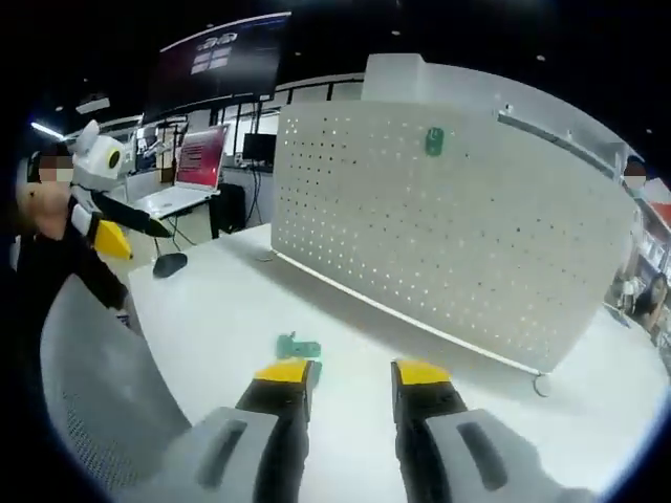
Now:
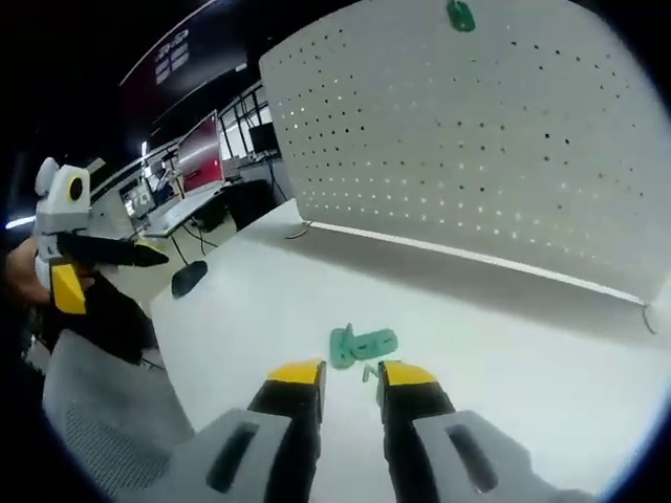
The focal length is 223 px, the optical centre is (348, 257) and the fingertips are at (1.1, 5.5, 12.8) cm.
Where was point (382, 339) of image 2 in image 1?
[311, 347]
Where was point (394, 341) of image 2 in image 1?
[319, 350]
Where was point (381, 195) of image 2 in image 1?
[336, 245]
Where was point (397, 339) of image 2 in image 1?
[321, 350]
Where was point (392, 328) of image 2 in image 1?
[319, 343]
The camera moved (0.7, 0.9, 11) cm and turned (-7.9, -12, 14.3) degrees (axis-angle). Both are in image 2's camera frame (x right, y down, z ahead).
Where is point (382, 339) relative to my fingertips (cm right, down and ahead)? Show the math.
Same point in image 1: (311, 347)
Lens distortion: too large to triangulate
Estimated depth ≈ 20.2 cm
Right of the camera ≈ 3.2 cm
Down from the camera ≈ 7.8 cm
Offset = (right, down, depth) - fingertips = (3.2, 7.8, 20.2) - (1.1, 5.5, 12.8) = (2.1, 2.3, 7.4) cm
Would the fingertips close on that exact spot? no
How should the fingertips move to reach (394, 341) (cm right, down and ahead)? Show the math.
Same point in image 1: (319, 350)
Lens distortion: too large to triangulate
Estimated depth ≈ 19.9 cm
Right of the camera ≈ 4.4 cm
Down from the camera ≈ 8.0 cm
Offset = (right, down, depth) - fingertips = (4.4, 8.0, 19.9) - (1.1, 5.5, 12.8) = (3.3, 2.5, 7.1) cm
Would the fingertips close on that exact spot? no
